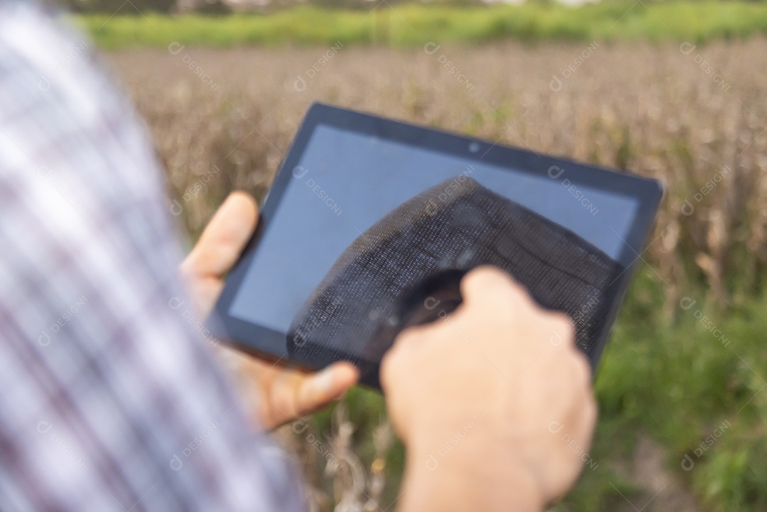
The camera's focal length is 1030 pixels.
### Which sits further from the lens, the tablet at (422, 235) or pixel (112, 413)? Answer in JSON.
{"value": "tablet at (422, 235)"}

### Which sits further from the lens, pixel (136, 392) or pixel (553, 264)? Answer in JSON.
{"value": "pixel (553, 264)"}

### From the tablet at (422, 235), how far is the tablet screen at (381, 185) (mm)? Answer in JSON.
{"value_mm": 53}

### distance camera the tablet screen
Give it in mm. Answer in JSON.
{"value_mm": 679}

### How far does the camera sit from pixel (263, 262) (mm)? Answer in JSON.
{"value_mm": 675}

